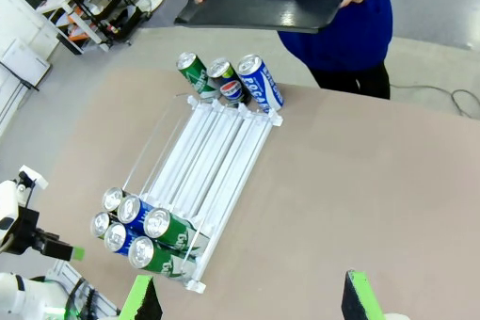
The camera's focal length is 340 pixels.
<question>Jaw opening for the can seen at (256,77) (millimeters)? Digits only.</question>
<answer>49</answer>
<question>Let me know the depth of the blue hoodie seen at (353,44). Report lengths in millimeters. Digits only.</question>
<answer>825</answer>
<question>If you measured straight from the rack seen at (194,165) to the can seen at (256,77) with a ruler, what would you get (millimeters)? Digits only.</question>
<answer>234</answer>
